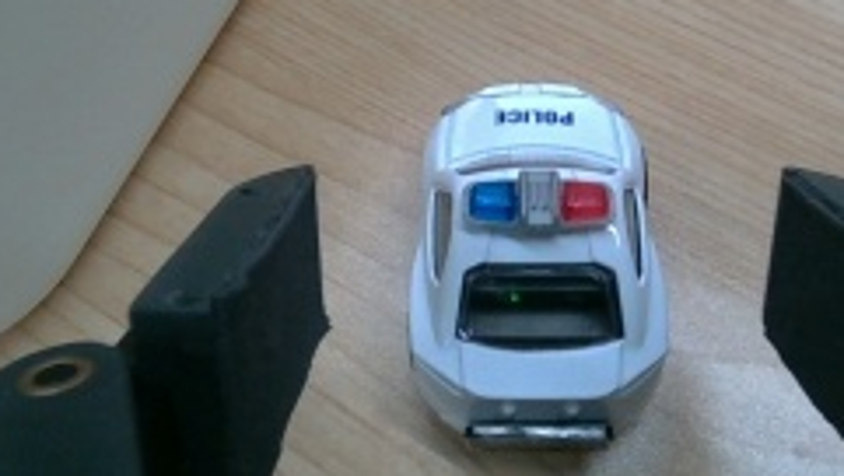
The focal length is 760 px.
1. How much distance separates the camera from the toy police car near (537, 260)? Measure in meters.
Close to 0.116 meters.
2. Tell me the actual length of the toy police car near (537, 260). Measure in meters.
It's 0.060 meters long.
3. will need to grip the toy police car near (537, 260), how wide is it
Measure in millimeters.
39 millimeters wide.
